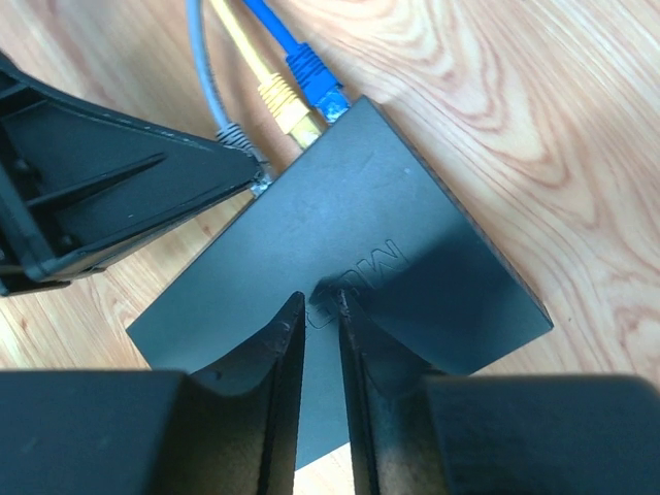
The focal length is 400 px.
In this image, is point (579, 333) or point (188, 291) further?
point (188, 291)

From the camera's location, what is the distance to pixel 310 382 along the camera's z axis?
0.16 meters

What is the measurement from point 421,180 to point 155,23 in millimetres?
150

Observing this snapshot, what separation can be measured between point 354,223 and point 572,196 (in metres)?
0.08

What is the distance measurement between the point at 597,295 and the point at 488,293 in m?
0.05

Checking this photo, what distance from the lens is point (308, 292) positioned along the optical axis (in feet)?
0.50

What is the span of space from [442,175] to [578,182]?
0.150 feet

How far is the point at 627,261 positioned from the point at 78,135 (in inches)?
7.92

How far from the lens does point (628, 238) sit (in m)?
0.14

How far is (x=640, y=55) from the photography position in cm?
12.5

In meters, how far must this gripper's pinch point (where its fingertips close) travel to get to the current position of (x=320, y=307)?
0.005

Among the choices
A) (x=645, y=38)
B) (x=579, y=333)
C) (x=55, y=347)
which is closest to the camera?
(x=645, y=38)

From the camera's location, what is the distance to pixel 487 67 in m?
0.14

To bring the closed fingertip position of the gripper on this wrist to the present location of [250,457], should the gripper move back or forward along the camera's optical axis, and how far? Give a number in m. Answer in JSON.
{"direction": "back", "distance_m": 0.093}

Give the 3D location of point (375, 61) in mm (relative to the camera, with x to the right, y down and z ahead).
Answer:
(20, -71, 154)

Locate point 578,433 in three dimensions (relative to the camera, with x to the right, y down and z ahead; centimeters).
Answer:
(2.0, 1.5, 3.1)

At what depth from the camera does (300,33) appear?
0.533 ft

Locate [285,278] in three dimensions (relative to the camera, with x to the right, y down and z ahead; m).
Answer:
(-0.016, 0.013, 0.156)

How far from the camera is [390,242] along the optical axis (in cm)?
13.9

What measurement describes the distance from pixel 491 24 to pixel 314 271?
10.8cm

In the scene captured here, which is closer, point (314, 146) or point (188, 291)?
point (314, 146)

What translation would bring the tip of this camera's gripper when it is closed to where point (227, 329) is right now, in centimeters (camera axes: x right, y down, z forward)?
(-4.1, 1.6, 2.2)

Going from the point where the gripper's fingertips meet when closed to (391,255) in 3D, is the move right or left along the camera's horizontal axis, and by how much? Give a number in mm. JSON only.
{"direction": "right", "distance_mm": 24}

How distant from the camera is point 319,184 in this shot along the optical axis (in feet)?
0.47

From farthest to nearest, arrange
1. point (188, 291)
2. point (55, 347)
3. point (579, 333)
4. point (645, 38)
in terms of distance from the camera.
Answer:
1. point (55, 347)
2. point (188, 291)
3. point (579, 333)
4. point (645, 38)

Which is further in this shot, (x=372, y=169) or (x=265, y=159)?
(x=265, y=159)

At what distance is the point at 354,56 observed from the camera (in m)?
0.16
